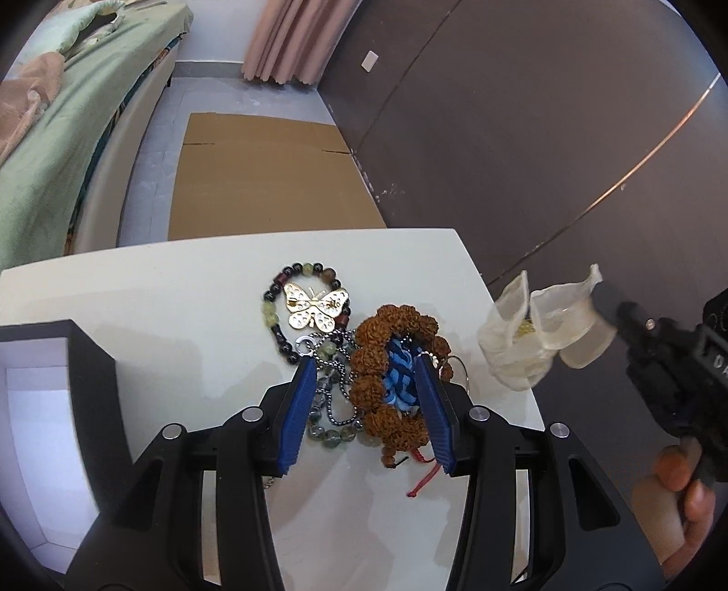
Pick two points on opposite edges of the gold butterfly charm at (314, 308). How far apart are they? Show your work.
True size ~ 3.6 cm
Edge pixels: (286, 305), (341, 311)
Apparent size = sqrt((341 - 286)**2 + (311 - 305)**2) = 55 px
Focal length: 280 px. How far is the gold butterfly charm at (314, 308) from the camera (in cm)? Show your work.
Distance = focal length * true size / apparent size = 280 * 3.6 / 55 = 18.3 cm
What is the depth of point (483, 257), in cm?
66.5
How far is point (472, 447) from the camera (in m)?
0.061
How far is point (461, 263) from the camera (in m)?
0.278
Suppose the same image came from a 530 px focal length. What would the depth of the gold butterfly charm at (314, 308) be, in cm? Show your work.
Distance = focal length * true size / apparent size = 530 * 3.6 / 55 = 34.7 cm
